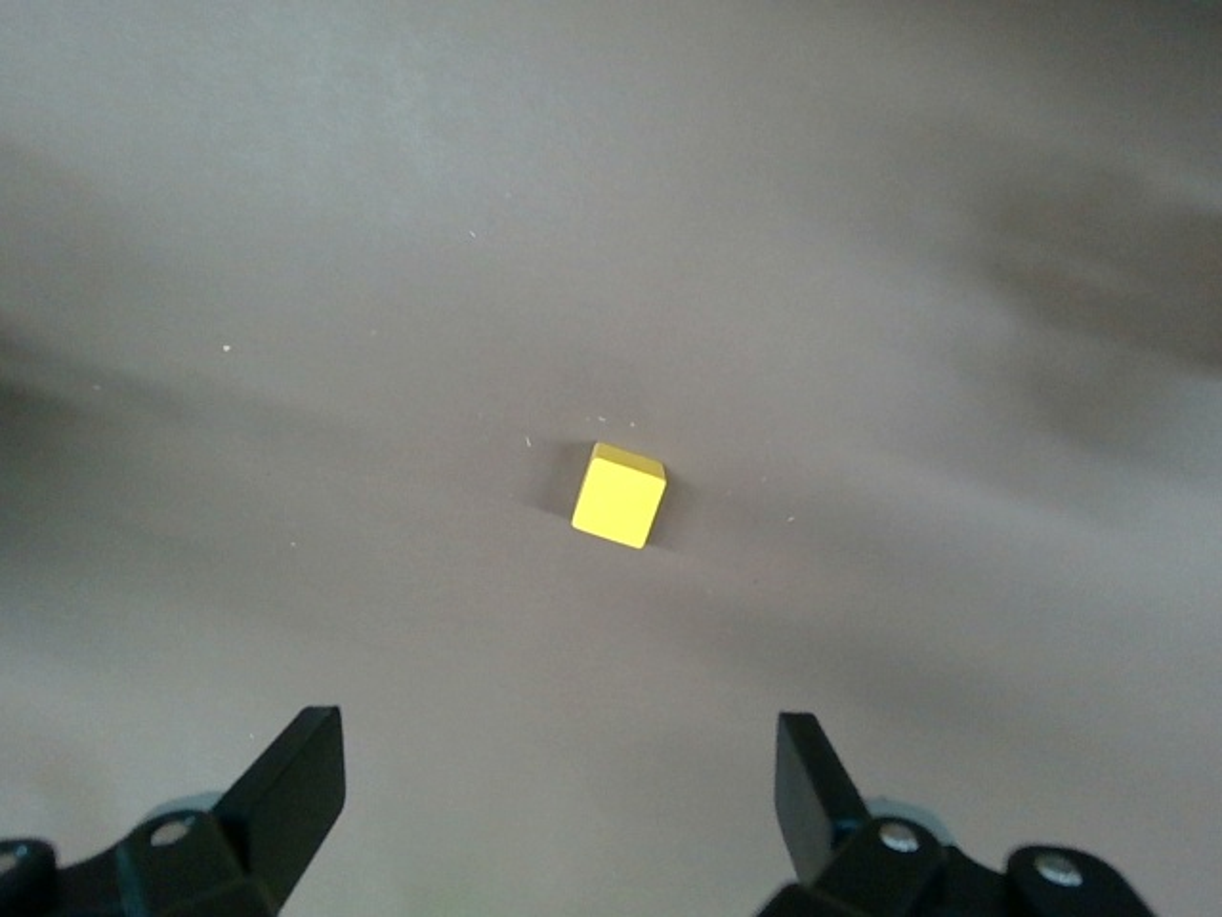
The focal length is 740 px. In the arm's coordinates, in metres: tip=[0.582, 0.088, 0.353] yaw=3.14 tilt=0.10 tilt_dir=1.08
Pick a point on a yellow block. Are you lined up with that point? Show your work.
Yellow block: at (625, 482)
Spot straight below the gripper: (620, 440)
Error right in the picture ≈ 0.005 m
Error up in the picture ≈ -0.018 m
Picture right, in the arm's axes = (cos(yaw), sin(yaw)) = (cos(3.14), sin(3.14)) = (-1.000, 0.002)
Picture up, in the arm's axes = (-sin(yaw), cos(yaw)) = (-0.002, -1.000)
Move = error right · picture right + error up · picture up = 0.005 · (-1.000, 0.002) + (-0.018) · (-0.002, -1.000) = (-0.005, 0.018) m
New position = tip + move = (0.582, 0.088) + (-0.005, 0.018) = (0.577, 0.106) m
Distance to move = √((-0.005)² + 0.018²) = 0.019 m
Lined up (within 0.02 m)? 0.019 < 0.02, so yes
